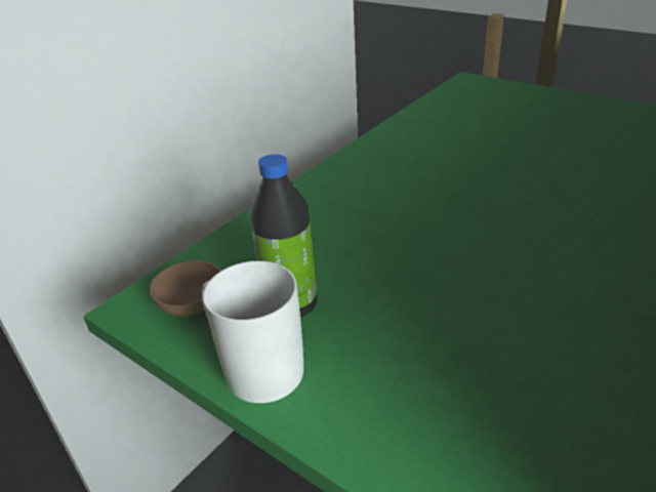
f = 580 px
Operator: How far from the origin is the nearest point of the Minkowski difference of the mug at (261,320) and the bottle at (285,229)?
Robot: 0.039m
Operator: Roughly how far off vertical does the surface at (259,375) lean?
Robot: 2°
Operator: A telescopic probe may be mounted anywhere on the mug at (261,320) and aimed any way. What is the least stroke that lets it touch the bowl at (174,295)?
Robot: 0.043m
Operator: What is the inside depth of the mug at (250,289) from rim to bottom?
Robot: 0.110m
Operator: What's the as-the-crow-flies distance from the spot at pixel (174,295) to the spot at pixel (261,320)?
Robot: 0.244m
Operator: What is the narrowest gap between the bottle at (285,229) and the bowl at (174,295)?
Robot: 0.048m
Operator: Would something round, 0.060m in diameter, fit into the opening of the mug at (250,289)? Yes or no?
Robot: yes
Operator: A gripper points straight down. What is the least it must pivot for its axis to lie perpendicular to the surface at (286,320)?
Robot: 90°
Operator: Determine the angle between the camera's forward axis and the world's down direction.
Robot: 55°
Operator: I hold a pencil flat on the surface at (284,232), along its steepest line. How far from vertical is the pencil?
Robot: 0°
